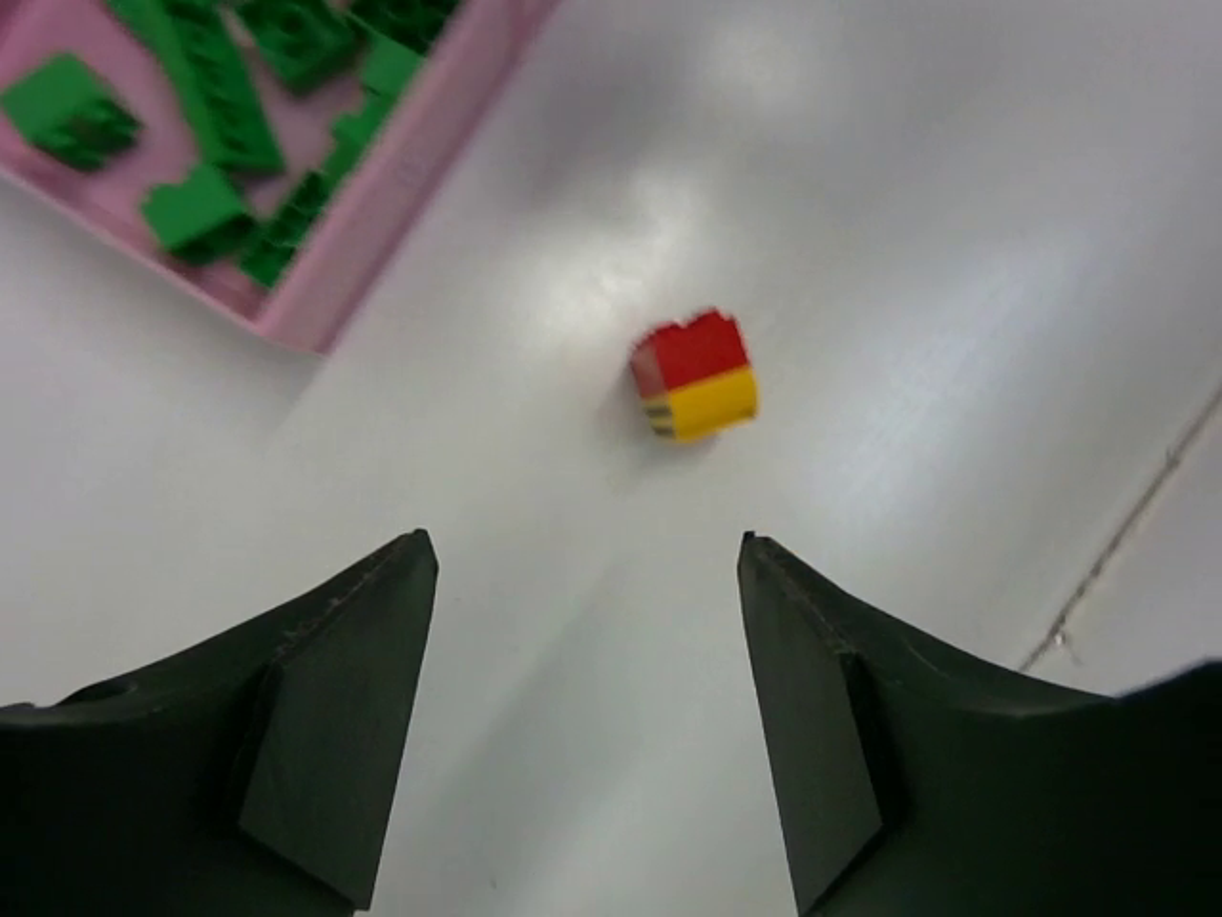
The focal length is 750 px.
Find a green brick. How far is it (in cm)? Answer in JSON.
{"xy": [62, 106], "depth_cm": 25.7}
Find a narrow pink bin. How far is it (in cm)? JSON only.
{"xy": [375, 209], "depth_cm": 25.8}
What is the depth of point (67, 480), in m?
0.295
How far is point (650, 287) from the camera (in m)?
0.316
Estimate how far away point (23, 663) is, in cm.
29.6
